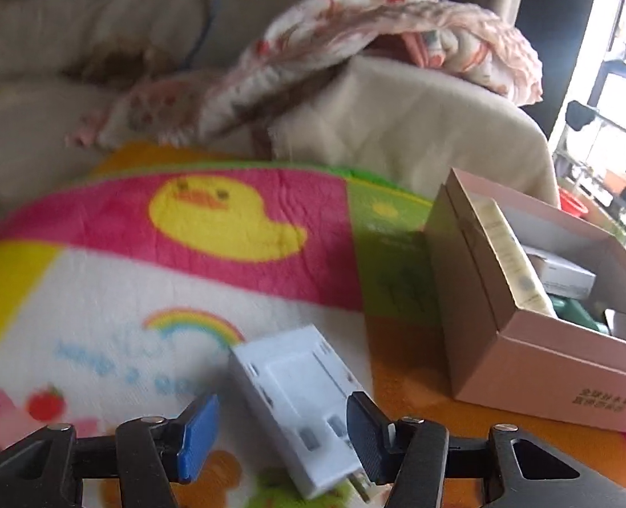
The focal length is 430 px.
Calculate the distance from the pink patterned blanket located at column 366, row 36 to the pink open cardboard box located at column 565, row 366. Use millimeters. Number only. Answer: 389
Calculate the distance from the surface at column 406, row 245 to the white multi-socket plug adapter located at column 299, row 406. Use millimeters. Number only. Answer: 215
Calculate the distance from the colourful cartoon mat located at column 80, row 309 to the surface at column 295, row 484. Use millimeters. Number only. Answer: 143
